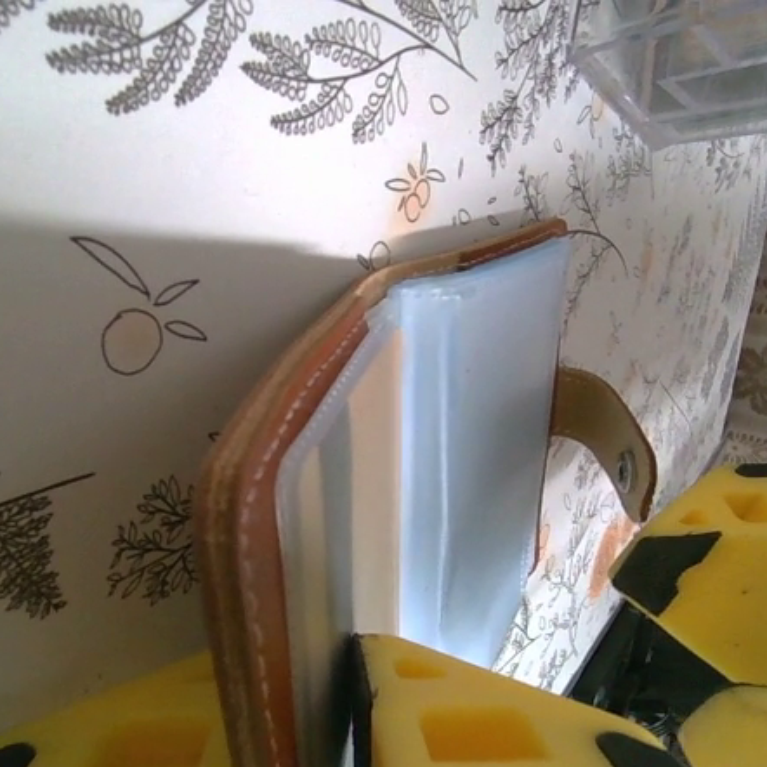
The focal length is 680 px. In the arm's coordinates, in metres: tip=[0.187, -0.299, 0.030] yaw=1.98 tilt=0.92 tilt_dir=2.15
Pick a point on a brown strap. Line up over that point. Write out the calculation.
Brown strap: at (599, 432)
Spot straight below the gripper: (225, 620)
Offset right in the picture ≈ 0.123 m
Offset up in the picture ≈ -0.001 m
Picture right, in the arm's axes = (cos(yaw), sin(yaw)) = (cos(1.98), sin(1.98)) = (-0.398, 0.917)
Picture up, in the arm's axes = (-sin(yaw), cos(yaw)) = (-0.917, -0.398)
Move = offset right · picture right + offset up · picture up = 0.123 · (-0.398, 0.917) + (-0.001) · (-0.917, -0.398) = (-0.048, 0.113) m
Target = tip + move = (0.187, -0.299) + (-0.048, 0.113) = (0.139, -0.186) m
Length of the move = √((-0.048)² + 0.113²) = 0.123 m
Lined up before moving (within 0.02 m)? 0.123 ≥ 0.02, so no
